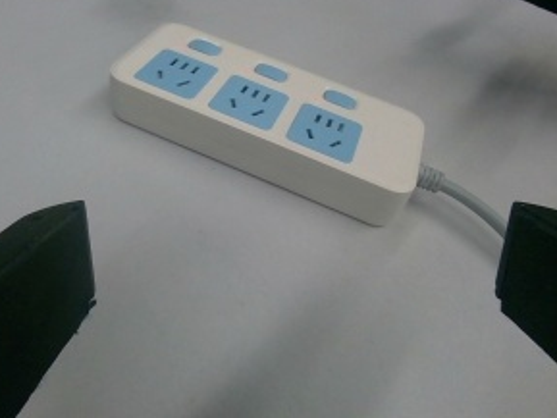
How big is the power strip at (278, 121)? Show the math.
Real size ≈ 16.3 cm
Edges: (125, 57), (414, 178)
Apparent size = √((414 − 125)² + (178 − 57)²) = 313 px
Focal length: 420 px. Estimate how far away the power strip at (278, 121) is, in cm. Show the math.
Depth = focal length × real size / apparent size = 420 × 16.3 / 313 = 21.9 cm
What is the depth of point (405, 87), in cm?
31.3
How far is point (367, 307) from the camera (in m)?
0.184
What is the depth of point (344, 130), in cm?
21.6
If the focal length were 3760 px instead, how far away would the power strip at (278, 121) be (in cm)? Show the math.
Depth = focal length × real size / apparent size = 3760 × 16.3 / 313 = 195.8 cm
